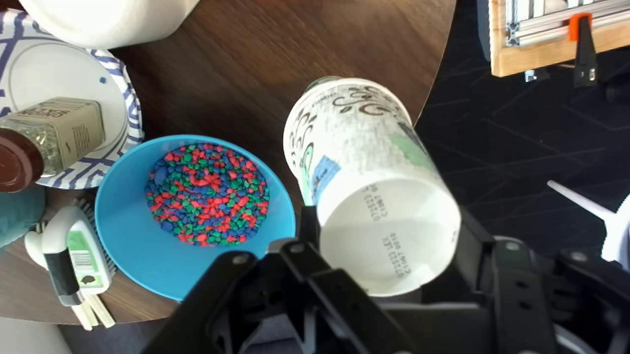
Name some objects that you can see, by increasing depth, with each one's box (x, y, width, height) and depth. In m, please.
- white container: [20, 0, 179, 49], 0.220 m
- spice jar: [0, 97, 105, 95], 0.263 m
- patterned paper plate: [0, 10, 144, 179], 0.314 m
- teal object: [0, 185, 45, 62], 0.341 m
- blue plastic bowl: [95, 135, 201, 166], 0.359 m
- black orange clamp: [569, 13, 29, 74], 0.549 m
- wooden frame: [488, 0, 142, 77], 0.600 m
- white plastic handle: [547, 180, 68, 42], 1.294 m

